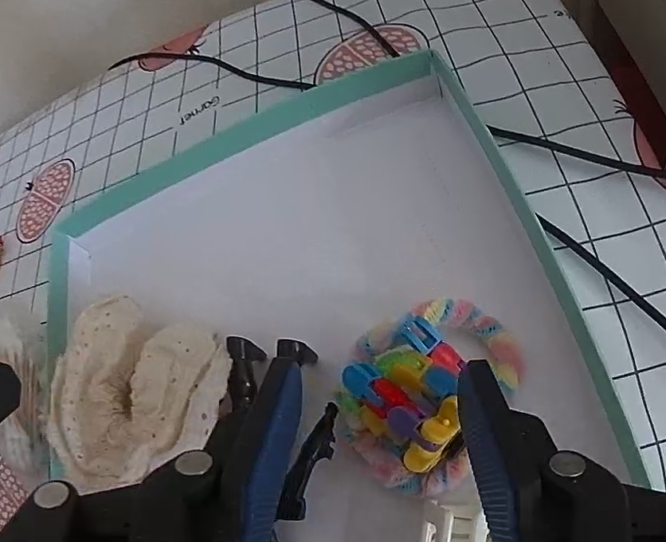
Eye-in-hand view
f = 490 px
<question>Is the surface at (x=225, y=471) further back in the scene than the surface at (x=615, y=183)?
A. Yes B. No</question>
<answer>B</answer>
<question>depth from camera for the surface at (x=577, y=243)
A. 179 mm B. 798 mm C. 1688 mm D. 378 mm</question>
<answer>A</answer>
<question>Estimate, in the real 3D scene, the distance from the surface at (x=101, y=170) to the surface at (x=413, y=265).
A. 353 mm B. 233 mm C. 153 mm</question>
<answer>B</answer>
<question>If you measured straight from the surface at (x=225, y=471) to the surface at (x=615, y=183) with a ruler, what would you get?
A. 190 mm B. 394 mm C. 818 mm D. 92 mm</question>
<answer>A</answer>
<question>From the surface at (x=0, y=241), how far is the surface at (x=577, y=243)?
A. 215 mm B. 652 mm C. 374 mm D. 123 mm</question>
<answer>C</answer>
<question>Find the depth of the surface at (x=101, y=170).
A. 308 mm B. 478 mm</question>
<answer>A</answer>
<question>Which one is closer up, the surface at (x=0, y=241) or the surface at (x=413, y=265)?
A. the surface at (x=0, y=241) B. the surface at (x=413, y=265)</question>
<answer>B</answer>
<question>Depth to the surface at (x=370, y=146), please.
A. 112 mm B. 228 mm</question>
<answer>B</answer>
